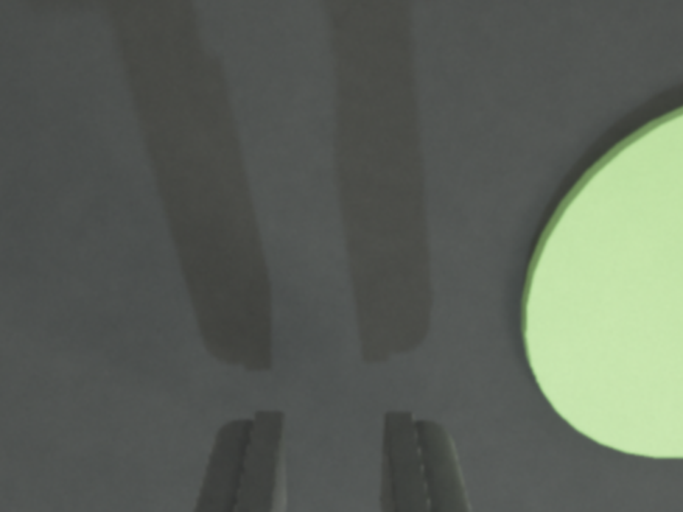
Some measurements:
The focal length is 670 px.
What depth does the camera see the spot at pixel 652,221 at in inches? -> Roughly 5.6 inches
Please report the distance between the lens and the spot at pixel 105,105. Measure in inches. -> Roughly 5.2 inches
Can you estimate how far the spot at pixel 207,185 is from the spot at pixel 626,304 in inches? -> Roughly 3.8 inches
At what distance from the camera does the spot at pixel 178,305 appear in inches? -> Roughly 5.9 inches
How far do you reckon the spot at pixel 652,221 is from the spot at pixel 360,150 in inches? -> Roughly 2.5 inches
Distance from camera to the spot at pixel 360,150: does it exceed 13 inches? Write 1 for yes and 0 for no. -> 0
